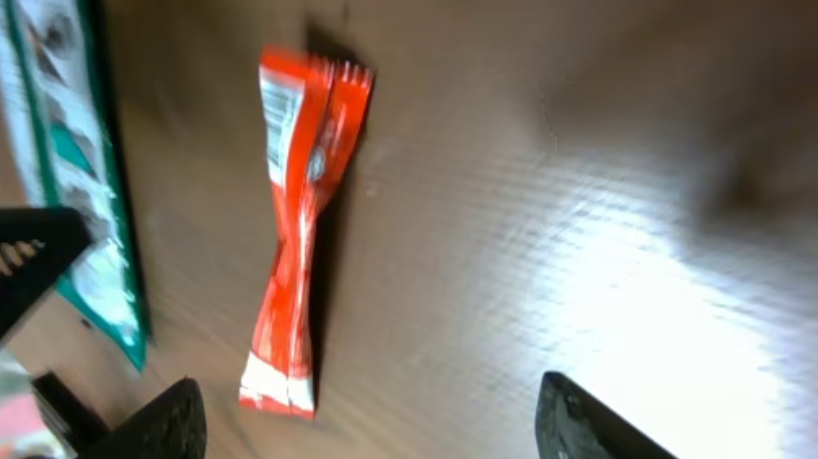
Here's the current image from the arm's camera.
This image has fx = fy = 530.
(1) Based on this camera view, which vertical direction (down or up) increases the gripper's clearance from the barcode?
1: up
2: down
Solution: 2
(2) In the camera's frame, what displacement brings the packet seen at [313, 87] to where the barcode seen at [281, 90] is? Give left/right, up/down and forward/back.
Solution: Left 10 millimetres / down 0 millimetres / forward 2 millimetres.
